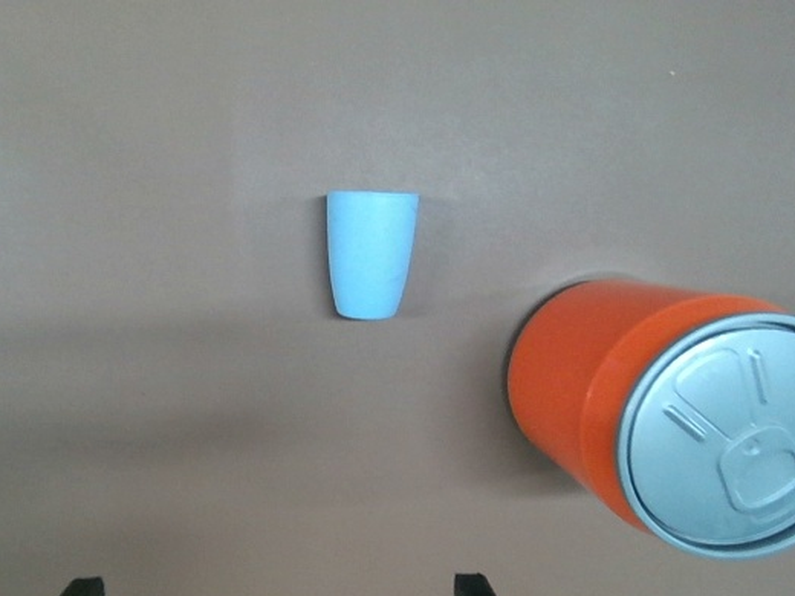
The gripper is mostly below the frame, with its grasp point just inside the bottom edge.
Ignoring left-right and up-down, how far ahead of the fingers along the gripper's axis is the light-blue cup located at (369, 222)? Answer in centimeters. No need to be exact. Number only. 33
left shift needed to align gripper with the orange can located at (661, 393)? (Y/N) N
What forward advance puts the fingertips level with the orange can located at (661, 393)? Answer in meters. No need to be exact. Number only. 0.21
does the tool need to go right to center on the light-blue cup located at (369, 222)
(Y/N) Y
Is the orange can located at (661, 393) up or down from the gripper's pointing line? up
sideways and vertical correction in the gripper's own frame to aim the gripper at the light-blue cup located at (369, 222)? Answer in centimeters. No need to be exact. right: 5; up: 14
